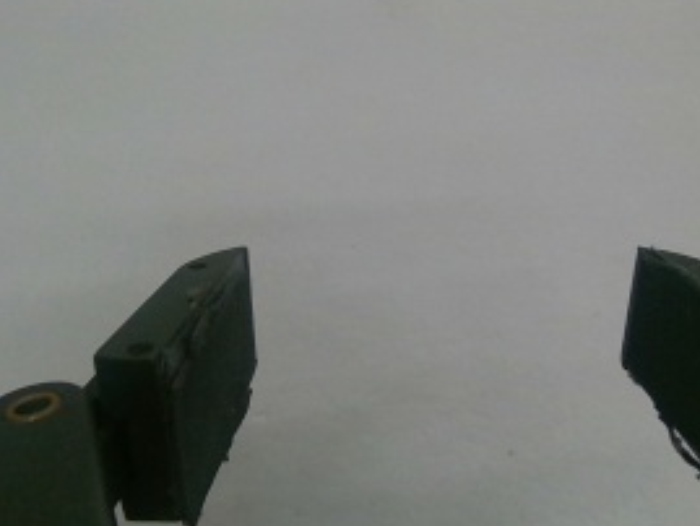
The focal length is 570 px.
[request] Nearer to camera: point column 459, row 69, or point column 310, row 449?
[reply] point column 310, row 449
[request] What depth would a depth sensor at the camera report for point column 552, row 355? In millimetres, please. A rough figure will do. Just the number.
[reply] 153
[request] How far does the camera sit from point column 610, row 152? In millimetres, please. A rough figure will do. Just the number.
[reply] 209
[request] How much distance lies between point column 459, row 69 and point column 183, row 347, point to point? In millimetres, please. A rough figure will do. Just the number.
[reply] 193
